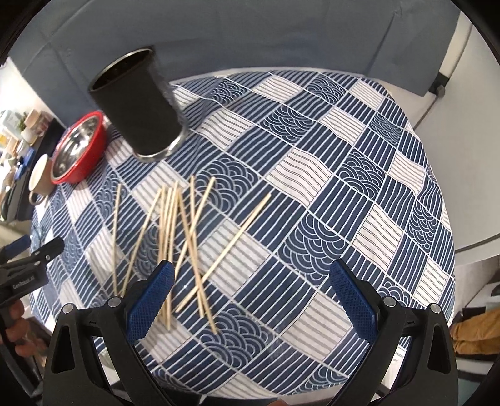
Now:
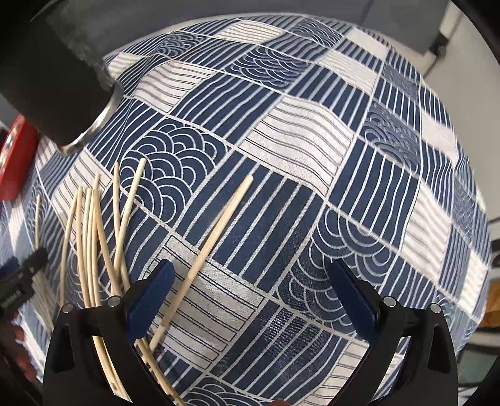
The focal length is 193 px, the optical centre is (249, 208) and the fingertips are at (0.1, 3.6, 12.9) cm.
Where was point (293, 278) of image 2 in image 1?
[286, 245]
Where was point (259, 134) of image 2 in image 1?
[276, 171]
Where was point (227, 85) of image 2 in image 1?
[261, 136]
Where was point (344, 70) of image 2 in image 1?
[338, 125]
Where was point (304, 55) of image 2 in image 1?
[312, 114]
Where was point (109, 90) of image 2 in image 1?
[182, 124]
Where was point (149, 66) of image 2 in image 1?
[208, 110]
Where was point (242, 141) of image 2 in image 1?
[267, 175]
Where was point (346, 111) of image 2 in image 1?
[330, 158]
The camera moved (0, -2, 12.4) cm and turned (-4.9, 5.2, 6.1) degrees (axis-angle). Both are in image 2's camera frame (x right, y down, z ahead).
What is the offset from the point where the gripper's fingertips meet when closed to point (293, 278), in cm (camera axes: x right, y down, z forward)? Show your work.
Match in image 1: (286, 245)
Lens distortion: small
Without the rotation = (286, 245) rotated by (4.9, -5.2, -6.1) degrees = (271, 225)
Disparity in y = 225 − 278 = -53 px
Pixels from centre = 225 − 208 = 17 px
Depth = (focal length × move down − pixels from centre × move ahead) ÷ disparity = (193 × (-2) − 17 × 12.4) ÷ (-53) = (-386 − 210.8) ÷ (-53) = -596.8 ÷ (-53) = 11.3 cm
Right of the camera ≈ 2.8 cm
Down from the camera ≈ 4.4 cm
Offset = (right, down, depth) − fingertips = (2.8, 4.4, 11.3) − (0.1, 3.6, 12.9) = (2.7, 0.8, -1.6) cm
Is that point where the fingertips would close? maybe
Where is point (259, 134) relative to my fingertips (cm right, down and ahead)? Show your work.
Match in image 1: (276, 171)
Lens distortion: too large to triangulate
Estimated depth ≈ 13.6 cm
Right of the camera ≈ 0.8 cm
Down from the camera ≈ -5.5 cm
Offset = (right, down, depth) − fingertips = (0.8, -5.5, 13.6) − (0.1, 3.6, 12.9) = (0.7, -9.1, 0.7) cm
Is that point where the fingertips would close? no
